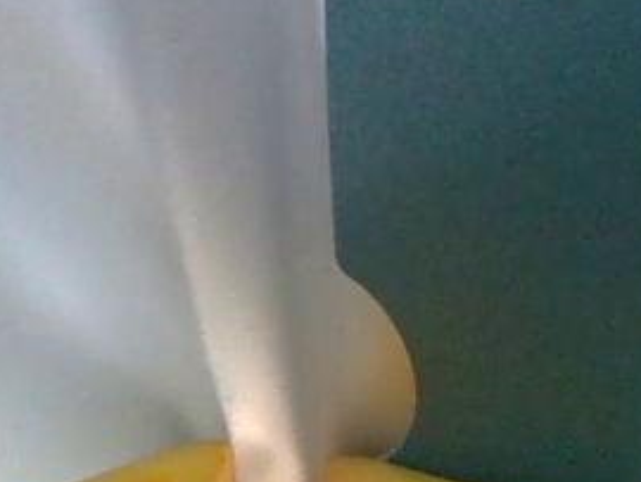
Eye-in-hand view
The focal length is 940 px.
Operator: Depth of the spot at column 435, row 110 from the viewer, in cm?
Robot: 8.3 cm.
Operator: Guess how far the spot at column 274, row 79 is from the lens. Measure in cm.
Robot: 8.9 cm.
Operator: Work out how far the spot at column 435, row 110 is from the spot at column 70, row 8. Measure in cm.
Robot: 4.2 cm.
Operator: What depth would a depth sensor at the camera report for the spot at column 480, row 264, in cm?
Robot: 8.4 cm.
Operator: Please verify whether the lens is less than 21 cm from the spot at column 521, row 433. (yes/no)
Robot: Yes.
